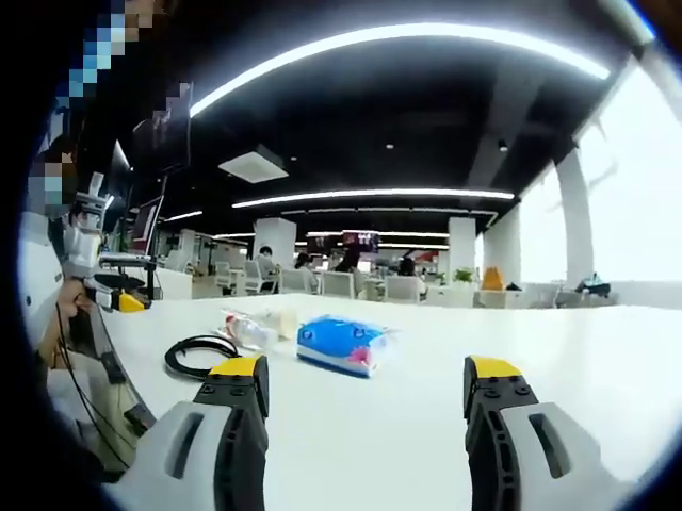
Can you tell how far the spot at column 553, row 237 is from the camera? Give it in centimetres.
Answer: 284.9 centimetres.
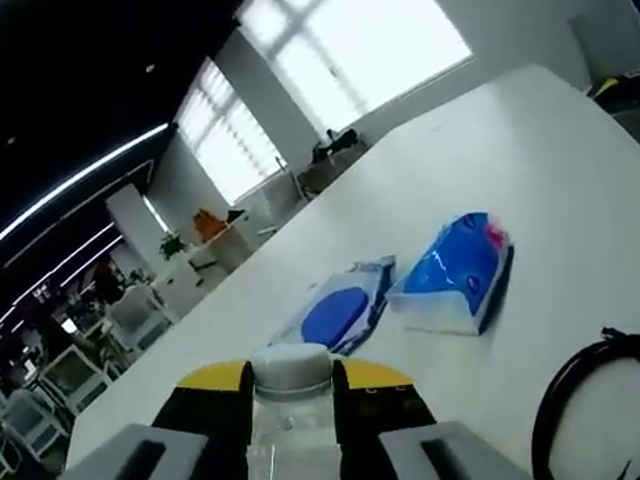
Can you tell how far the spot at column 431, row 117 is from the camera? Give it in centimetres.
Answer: 143.0 centimetres.
